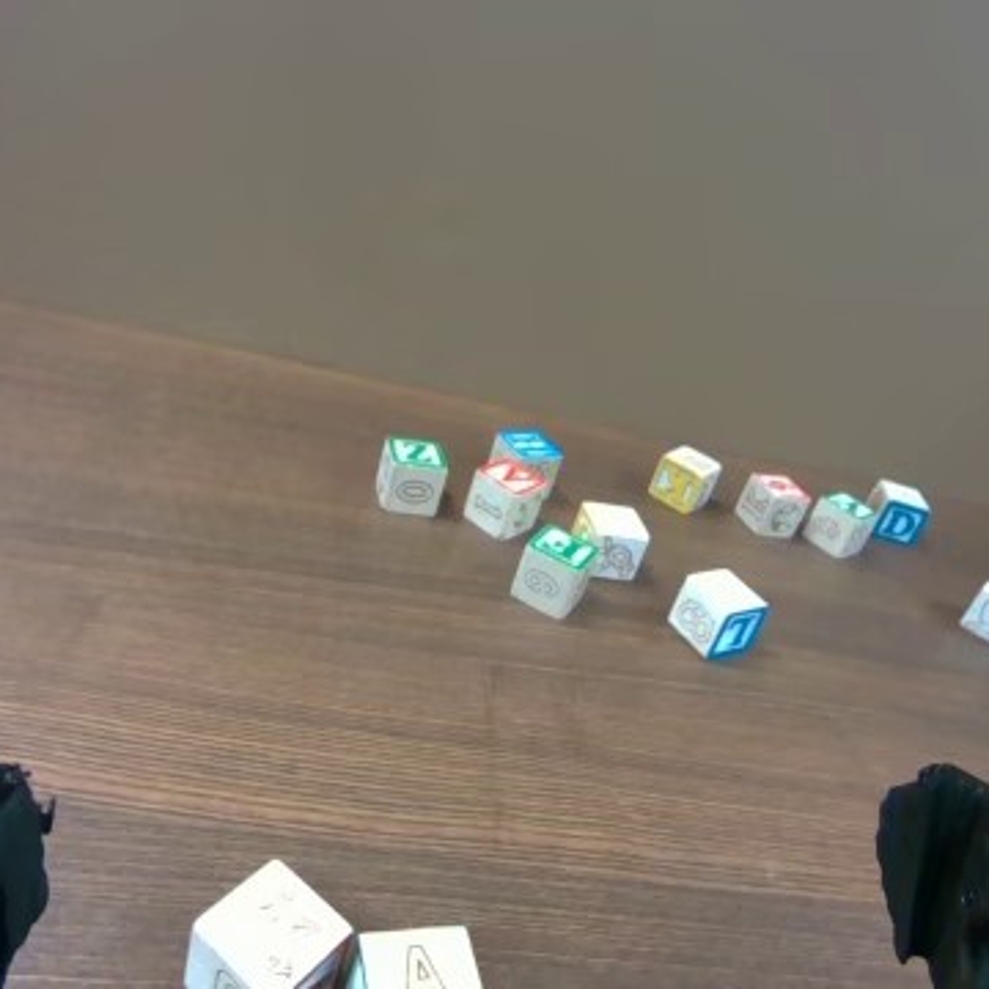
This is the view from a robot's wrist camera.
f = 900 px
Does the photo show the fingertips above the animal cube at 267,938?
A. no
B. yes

B.

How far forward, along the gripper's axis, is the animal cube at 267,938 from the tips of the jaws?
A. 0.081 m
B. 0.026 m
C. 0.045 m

A.

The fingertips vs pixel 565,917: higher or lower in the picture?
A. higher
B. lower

A.

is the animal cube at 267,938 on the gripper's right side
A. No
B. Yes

A.

